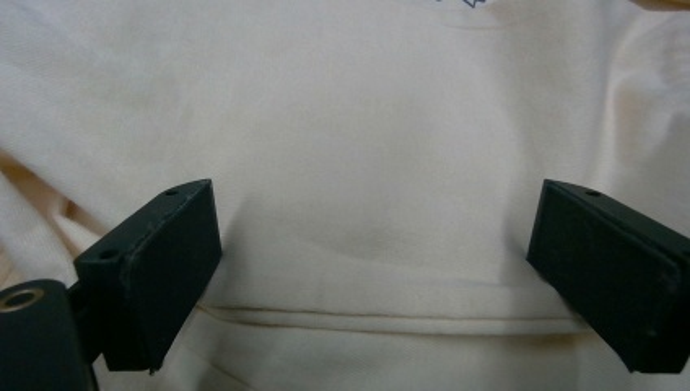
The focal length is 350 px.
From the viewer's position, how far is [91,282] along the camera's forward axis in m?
0.062
